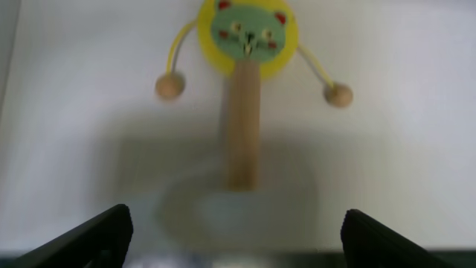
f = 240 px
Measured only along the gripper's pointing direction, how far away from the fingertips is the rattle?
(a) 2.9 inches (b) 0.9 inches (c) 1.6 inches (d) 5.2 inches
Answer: c
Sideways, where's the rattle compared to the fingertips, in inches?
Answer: right by 0.1 inches
